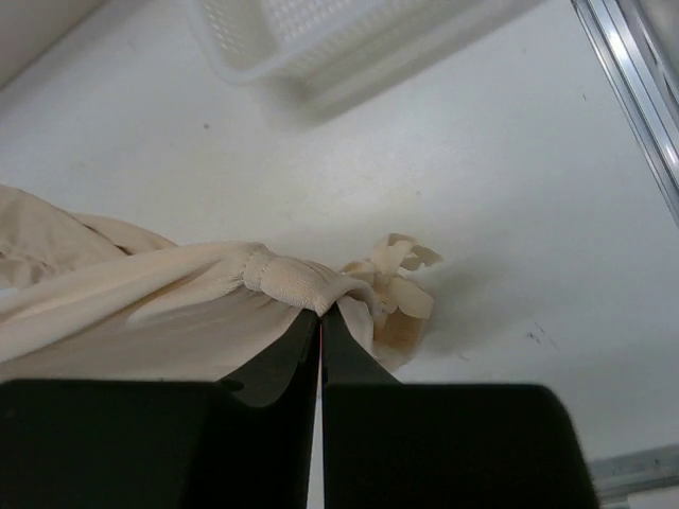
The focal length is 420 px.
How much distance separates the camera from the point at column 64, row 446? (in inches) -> 1.2
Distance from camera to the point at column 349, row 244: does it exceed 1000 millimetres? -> nope
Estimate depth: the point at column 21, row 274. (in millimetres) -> 584
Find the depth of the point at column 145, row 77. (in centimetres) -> 52.3
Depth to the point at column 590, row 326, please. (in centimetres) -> 37.9
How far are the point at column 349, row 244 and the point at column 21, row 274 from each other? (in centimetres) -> 48.3
